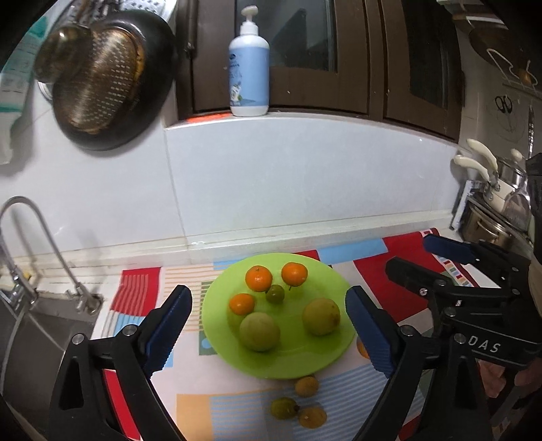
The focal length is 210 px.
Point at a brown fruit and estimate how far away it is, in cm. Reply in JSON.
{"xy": [307, 386], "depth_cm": 17.7}
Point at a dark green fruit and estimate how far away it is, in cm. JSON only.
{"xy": [285, 407], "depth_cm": 15.5}
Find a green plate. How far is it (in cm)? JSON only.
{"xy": [300, 354], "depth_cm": 22.2}
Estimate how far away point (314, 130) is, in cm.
29.0
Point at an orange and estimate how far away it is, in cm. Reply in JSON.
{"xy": [258, 277], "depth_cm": 30.5}
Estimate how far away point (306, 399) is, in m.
0.178
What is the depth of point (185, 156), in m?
0.278
